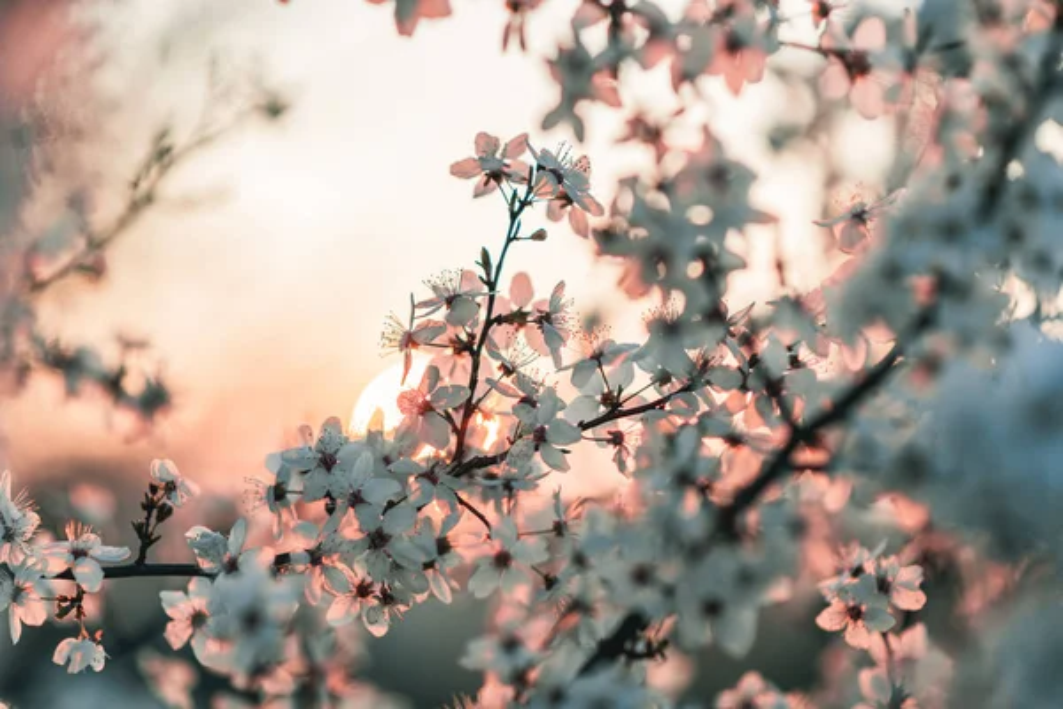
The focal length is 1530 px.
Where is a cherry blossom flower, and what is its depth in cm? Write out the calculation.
Location: (566, 188)
Edges: (544, 149), (589, 234)
Apparent size = √((589 − 544)² + (234 − 149)²) = 96 px
Real size ≈ 2.3 cm
Distance = focal length × real size ÷ apparent size = 1530 × 2.3 ÷ 96 = 36.7 cm
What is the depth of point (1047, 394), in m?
0.24
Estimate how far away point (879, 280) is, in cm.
27.3
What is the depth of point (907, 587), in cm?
38.1
